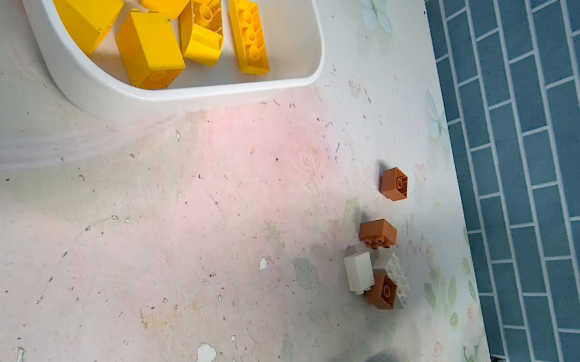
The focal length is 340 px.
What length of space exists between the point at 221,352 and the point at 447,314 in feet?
1.560

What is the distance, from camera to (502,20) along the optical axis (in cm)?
75.8

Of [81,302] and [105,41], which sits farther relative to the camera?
[105,41]

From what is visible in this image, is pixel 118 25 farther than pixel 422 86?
No

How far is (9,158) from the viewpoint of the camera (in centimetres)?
18.9

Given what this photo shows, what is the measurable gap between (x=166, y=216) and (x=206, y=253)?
0.047 metres

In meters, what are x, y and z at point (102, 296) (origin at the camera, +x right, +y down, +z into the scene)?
(-0.130, 0.074, 0.208)

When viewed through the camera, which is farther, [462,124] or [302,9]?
[462,124]

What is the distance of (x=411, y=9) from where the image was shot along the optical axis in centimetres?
73.7

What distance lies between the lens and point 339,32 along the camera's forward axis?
0.523 meters

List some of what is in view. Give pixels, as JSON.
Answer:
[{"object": "white container", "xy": [198, 96]}]

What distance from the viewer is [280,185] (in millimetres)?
368

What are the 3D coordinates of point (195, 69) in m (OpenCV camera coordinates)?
(-0.088, -0.091, 0.314)

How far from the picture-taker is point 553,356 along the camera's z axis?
70.9cm

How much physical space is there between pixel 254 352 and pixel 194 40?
0.259m

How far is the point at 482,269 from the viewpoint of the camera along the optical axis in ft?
2.549

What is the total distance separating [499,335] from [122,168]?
82.0 centimetres

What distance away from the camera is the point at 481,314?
28.31 inches
